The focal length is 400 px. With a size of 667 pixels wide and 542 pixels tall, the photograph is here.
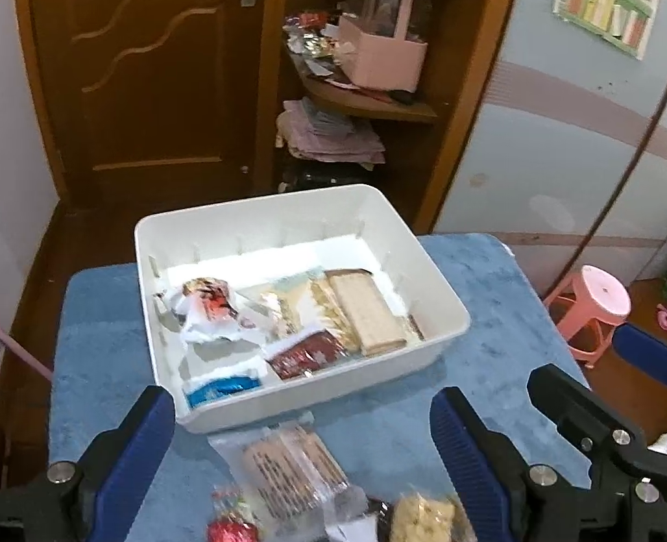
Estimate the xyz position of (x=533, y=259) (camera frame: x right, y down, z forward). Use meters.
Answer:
(0.739, -0.049, 1.347)

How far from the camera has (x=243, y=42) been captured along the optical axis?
1.172 metres

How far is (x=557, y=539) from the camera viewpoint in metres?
0.055

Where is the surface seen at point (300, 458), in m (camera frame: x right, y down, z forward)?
(-0.026, 0.160, 0.315)

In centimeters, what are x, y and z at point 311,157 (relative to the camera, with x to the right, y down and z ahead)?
(-6.2, -33.1, 113.1)

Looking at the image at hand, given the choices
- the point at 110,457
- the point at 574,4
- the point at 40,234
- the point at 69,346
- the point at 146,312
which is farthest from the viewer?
the point at 40,234

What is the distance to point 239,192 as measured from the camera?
64.52 inches

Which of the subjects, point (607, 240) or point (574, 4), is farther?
point (607, 240)

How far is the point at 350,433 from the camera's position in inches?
15.18

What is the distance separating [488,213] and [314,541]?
1.027 m

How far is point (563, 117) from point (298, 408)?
999 millimetres

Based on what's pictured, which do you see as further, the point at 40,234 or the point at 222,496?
the point at 40,234

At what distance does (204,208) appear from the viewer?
450mm

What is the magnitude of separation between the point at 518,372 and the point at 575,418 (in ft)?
1.318

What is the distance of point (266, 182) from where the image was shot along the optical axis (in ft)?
5.263

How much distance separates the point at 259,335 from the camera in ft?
1.316

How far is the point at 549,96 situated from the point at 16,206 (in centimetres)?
162.2

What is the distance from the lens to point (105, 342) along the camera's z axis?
1.306 ft

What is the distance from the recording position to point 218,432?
1.177 ft

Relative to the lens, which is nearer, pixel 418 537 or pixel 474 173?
pixel 418 537

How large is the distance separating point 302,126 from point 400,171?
0.338 meters

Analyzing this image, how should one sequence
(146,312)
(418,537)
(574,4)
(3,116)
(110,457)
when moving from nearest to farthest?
(110,457)
(418,537)
(146,312)
(574,4)
(3,116)

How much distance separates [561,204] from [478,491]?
132.4 cm
